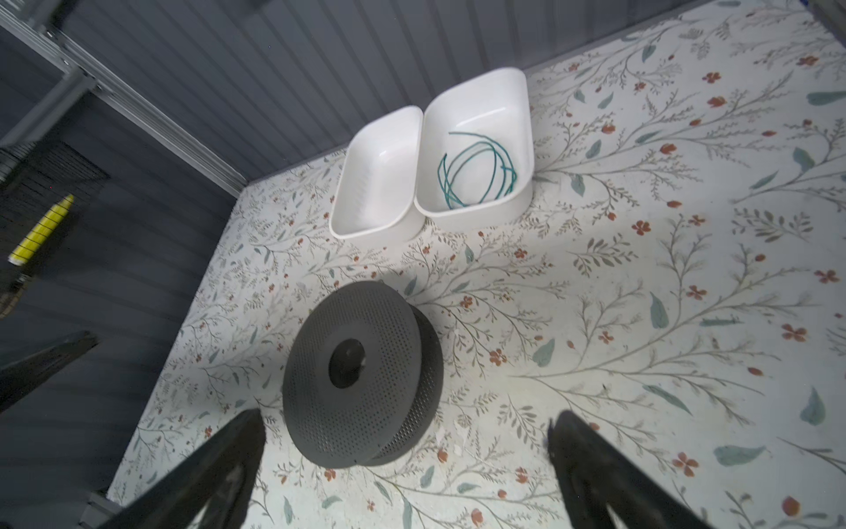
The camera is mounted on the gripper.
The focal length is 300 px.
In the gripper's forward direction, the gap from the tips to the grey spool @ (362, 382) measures 18 centimetres.
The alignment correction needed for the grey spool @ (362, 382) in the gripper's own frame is 5 centimetres to the left and 18 centimetres down.
